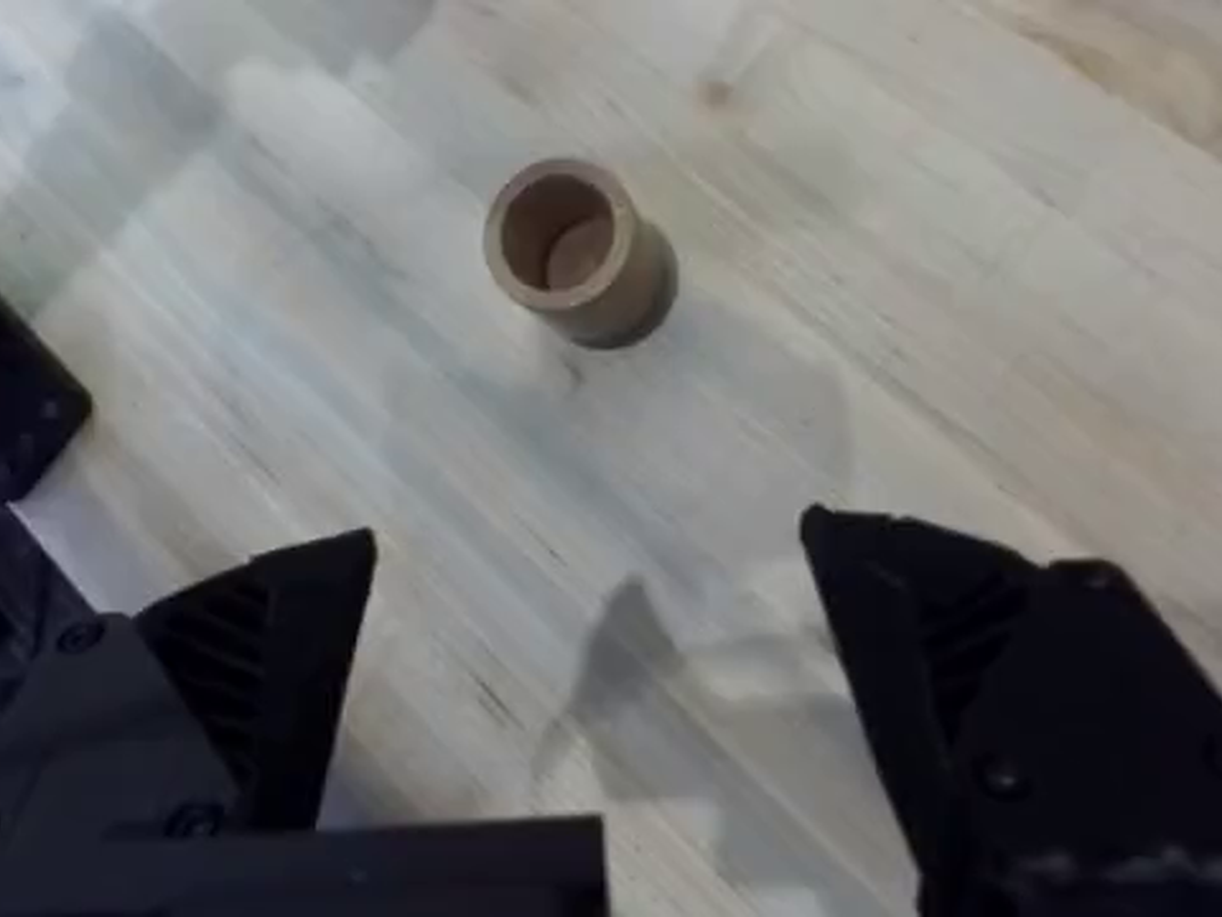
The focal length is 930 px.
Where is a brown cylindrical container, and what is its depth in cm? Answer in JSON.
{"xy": [602, 271], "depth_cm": 33.6}
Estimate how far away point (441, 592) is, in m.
0.399
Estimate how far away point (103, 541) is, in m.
0.448
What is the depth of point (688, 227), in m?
0.387
